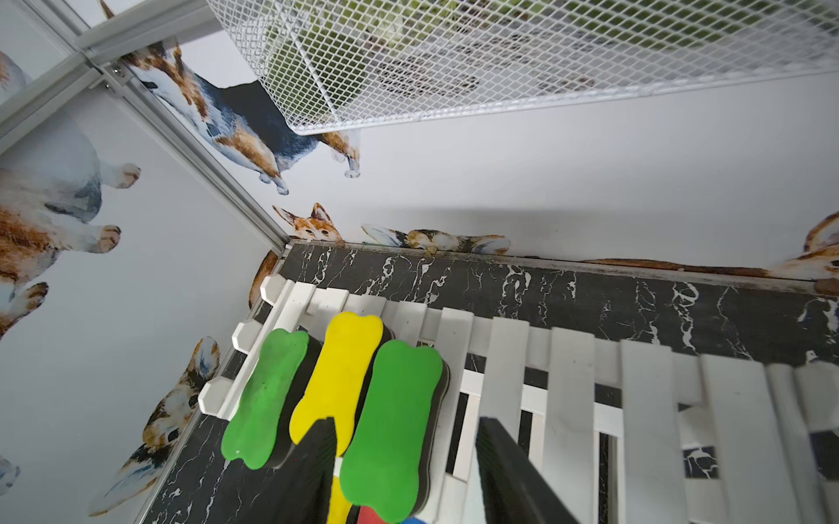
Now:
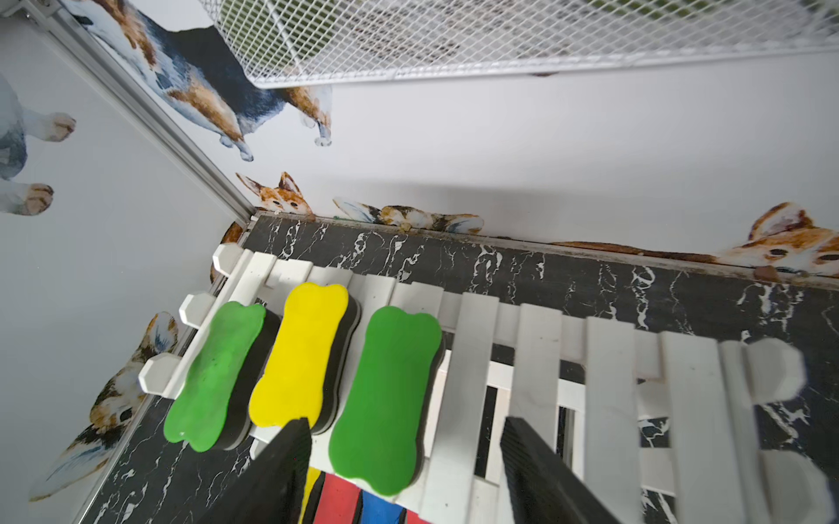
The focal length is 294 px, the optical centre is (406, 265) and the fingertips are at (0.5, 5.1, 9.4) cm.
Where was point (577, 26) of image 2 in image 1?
[593, 55]
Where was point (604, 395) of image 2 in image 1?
[643, 421]
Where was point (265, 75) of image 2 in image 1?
[304, 124]
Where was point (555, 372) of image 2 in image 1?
[590, 396]
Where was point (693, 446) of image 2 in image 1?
[741, 476]
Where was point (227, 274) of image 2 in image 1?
[272, 303]
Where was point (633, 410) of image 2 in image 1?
[676, 437]
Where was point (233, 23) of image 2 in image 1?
[275, 77]
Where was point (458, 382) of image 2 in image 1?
[490, 406]
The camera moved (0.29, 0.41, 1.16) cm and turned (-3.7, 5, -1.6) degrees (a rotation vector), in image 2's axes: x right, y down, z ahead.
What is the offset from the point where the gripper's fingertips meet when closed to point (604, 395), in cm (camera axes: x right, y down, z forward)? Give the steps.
Match in image 1: (643, 421)
Lens distortion: small, but non-square pixels can throw off triangulation
Depth by eye ≈ 13.1 cm
Right of the camera ≈ 8.9 cm
Down from the camera ≈ 5.4 cm
From the fingertips = (right, down, depth) − fingertips = (8.9, 5.4, 13.1) − (0.5, 5.1, 9.4) = (8.4, 0.3, 3.7) cm
Between the fingers? no
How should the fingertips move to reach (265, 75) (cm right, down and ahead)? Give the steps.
Match in image 1: (304, 124)
Lens distortion: small, but non-square pixels can throw off triangulation
Depth by eye ≈ 22.9 cm
Right of the camera ≈ -11.0 cm
Down from the camera ≈ -13.8 cm
From the fingertips = (right, down, depth) − fingertips = (-11.0, -13.8, 22.9) − (0.5, 5.1, 9.4) = (-11.5, -18.9, 13.5) cm
Between the fingers? no
